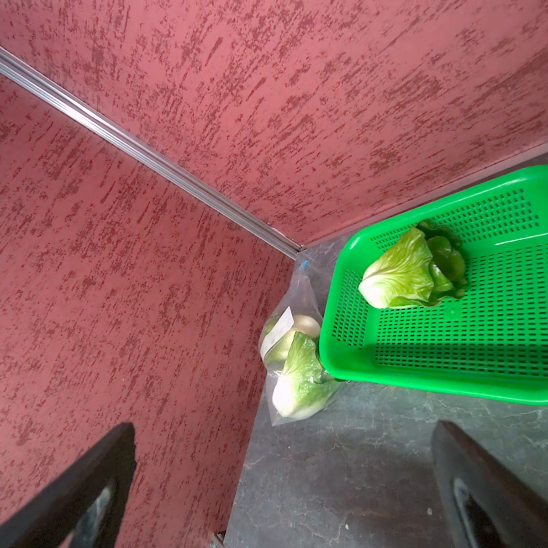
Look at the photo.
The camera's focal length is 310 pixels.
### Compared with the jaws, is the perforated plastic basket at column 522, row 343 on the left or the right?
(A) left
(B) right
B

### In the direction the gripper is pointing, how far off is the perforated plastic basket at column 522, row 343?
(A) 25.0cm
(B) 95.2cm
(C) 39.1cm
(D) 61.0cm
A

